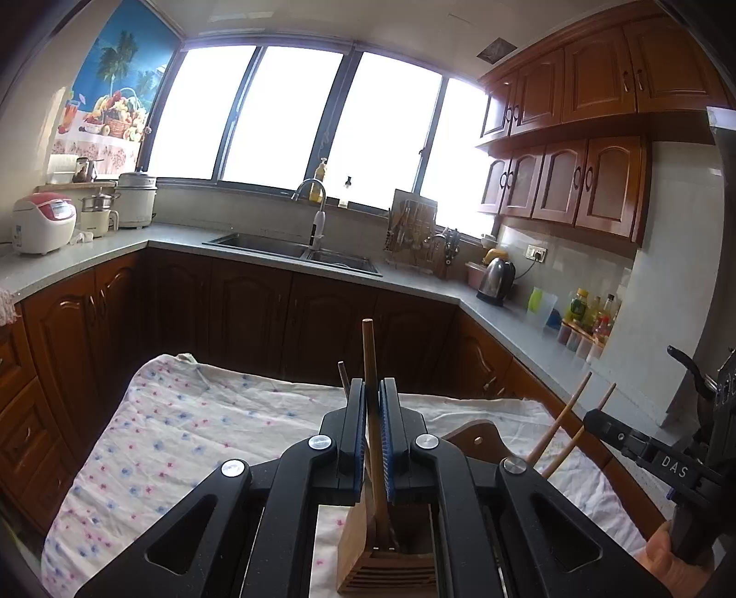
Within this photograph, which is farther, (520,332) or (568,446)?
(520,332)

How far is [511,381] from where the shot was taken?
790 mm

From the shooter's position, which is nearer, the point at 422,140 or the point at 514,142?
the point at 514,142

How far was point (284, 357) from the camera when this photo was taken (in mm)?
1195

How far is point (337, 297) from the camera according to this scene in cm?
113.2

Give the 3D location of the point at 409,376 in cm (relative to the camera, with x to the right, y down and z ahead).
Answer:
(17.4, 29.0, 132.9)

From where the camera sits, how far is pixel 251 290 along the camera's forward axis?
41.81 inches

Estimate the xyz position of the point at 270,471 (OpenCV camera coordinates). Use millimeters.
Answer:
(-29, 45, 68)

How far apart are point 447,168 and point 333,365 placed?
1.476m

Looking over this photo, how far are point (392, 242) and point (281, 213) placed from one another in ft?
2.209

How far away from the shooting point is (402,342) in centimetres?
125.7

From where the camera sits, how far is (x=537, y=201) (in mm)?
1117

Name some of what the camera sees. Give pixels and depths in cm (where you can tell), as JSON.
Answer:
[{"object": "sink", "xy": [295, 251]}, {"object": "upright brown chopstick", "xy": [369, 359]}, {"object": "wooden utensil holder", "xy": [387, 559]}, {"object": "floral cloth", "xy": [184, 428], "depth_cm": 27.2}]

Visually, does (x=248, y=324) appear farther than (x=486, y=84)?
No

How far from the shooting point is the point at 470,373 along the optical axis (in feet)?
3.404

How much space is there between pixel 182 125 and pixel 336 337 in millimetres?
1834

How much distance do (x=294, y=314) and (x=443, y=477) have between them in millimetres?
1120

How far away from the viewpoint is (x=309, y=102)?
1422 millimetres
